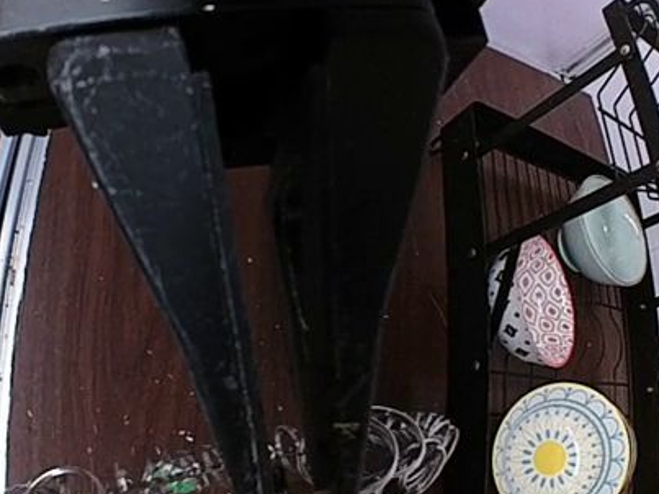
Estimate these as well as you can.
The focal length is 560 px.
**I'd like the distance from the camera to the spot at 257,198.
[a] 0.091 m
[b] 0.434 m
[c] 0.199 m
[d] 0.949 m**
[b]

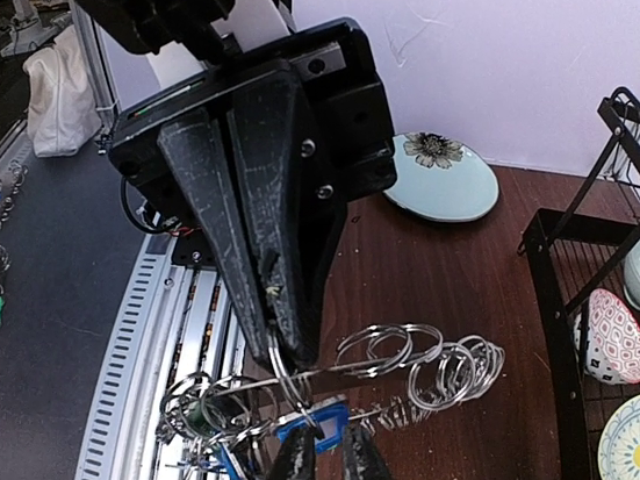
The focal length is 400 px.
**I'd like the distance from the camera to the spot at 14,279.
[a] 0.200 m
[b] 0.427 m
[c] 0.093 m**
[b]

